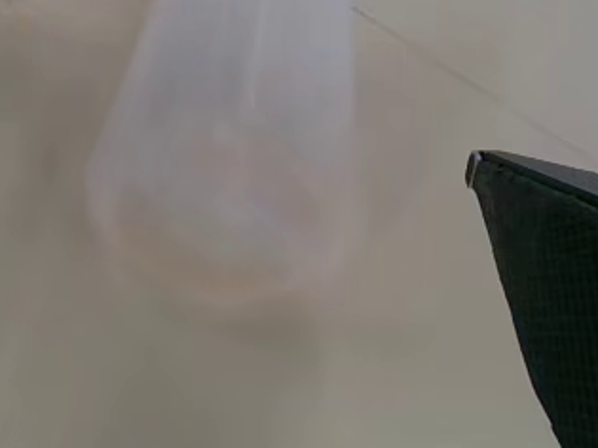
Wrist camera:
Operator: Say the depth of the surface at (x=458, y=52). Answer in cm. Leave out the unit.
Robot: 34.6
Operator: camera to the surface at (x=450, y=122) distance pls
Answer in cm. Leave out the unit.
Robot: 30.4
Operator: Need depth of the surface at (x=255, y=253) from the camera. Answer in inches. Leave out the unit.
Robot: 9.0
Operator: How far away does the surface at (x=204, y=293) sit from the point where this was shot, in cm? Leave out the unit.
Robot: 21.6
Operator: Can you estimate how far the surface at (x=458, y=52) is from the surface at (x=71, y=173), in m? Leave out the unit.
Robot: 0.193
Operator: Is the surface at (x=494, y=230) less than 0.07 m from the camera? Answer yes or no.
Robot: No.
